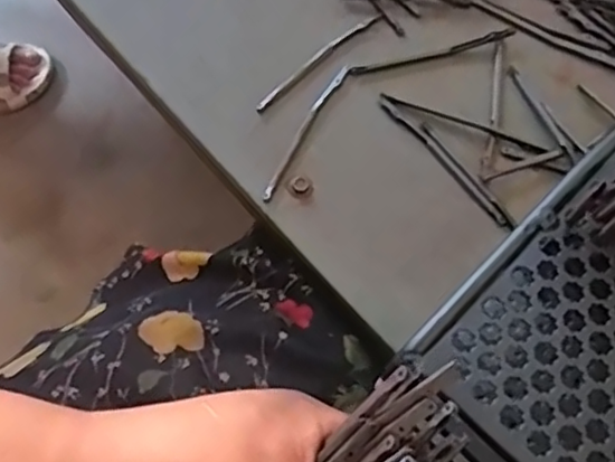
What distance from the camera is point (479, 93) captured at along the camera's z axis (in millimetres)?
406

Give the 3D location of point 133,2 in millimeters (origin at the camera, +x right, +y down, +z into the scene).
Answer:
(-106, -139, 428)

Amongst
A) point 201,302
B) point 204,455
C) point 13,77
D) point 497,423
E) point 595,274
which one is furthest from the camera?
point 13,77

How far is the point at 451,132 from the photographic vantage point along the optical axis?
1.300ft

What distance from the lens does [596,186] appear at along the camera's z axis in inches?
11.42

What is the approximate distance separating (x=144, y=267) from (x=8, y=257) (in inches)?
19.31

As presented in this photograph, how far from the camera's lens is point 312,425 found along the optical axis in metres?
0.239

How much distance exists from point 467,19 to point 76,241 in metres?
0.622

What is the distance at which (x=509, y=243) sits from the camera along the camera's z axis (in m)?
0.278

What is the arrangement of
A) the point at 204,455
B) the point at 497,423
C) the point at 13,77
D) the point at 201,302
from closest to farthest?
the point at 204,455 → the point at 497,423 → the point at 201,302 → the point at 13,77

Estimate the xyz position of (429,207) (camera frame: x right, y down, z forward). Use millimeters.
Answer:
(66, -13, 387)

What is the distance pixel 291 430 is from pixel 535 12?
0.314 m

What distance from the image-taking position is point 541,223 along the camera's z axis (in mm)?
281

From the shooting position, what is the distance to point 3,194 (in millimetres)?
976

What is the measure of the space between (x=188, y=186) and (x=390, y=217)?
2.208 ft

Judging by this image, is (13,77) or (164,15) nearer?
(164,15)

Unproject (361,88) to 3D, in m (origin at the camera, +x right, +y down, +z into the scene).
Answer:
(0.031, -0.082, 0.407)

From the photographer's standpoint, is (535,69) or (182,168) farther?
(182,168)

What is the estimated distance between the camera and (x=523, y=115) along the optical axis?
0.399m

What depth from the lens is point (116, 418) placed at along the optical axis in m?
0.231

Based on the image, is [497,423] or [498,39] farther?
[498,39]

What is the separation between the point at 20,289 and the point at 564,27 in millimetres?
703

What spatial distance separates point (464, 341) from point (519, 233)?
2.03 inches
